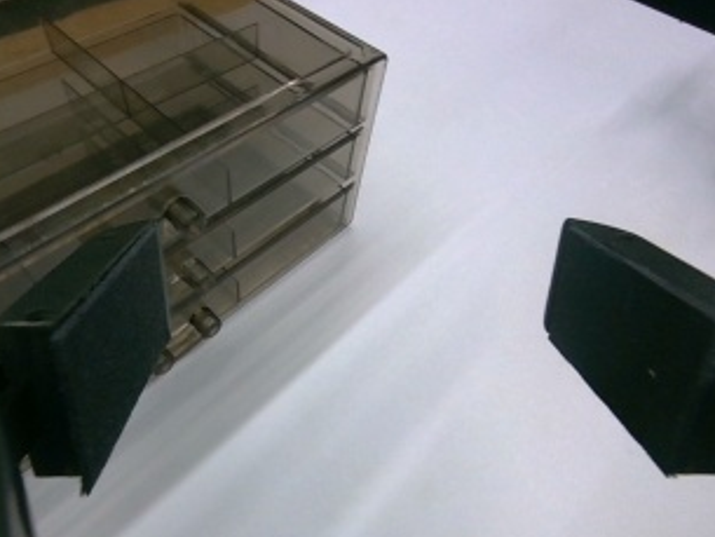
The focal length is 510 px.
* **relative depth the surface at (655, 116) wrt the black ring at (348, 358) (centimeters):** not in view
* **pixel of the box:** (59, 141)
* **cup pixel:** not in view
